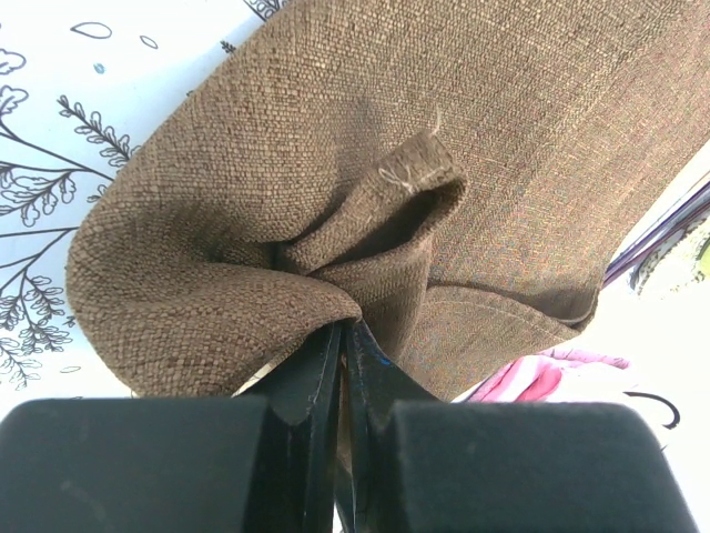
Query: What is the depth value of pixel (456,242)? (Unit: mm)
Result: Around 172mm.
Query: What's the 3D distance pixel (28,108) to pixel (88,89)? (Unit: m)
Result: Somewhere around 0.010m.
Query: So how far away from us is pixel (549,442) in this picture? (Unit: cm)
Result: Estimated at 3.2cm.
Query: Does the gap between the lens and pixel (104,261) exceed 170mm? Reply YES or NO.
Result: NO.
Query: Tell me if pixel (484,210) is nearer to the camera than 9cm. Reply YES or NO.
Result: NO.
